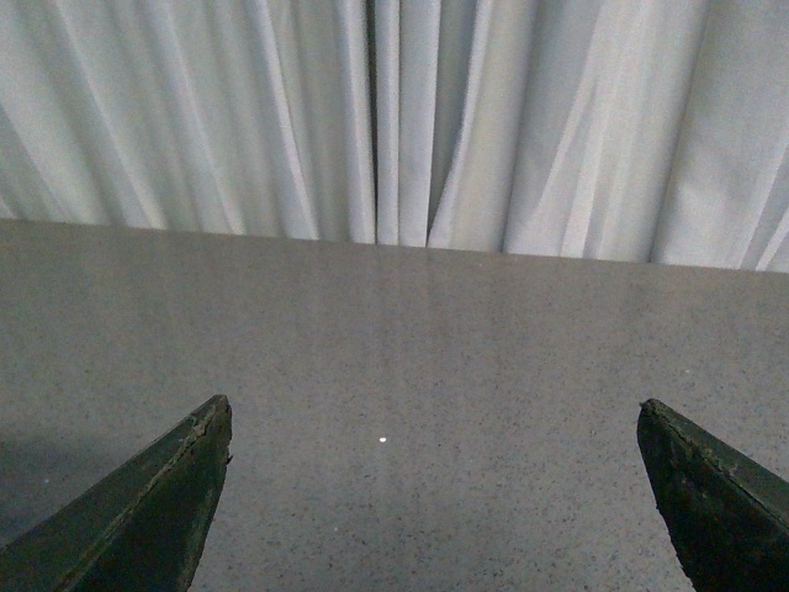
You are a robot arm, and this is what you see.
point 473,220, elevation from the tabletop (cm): 3.9
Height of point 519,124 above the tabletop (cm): 16.8
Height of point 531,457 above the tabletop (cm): 0.0
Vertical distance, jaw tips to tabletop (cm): 22.9
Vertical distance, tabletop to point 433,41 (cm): 25.9
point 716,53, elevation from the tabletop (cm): 24.4
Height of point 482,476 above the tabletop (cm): 0.0
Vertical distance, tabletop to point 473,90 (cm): 20.8
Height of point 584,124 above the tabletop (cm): 17.7
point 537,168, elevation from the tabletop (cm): 12.4
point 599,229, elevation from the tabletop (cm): 4.2
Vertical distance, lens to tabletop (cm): 30.2
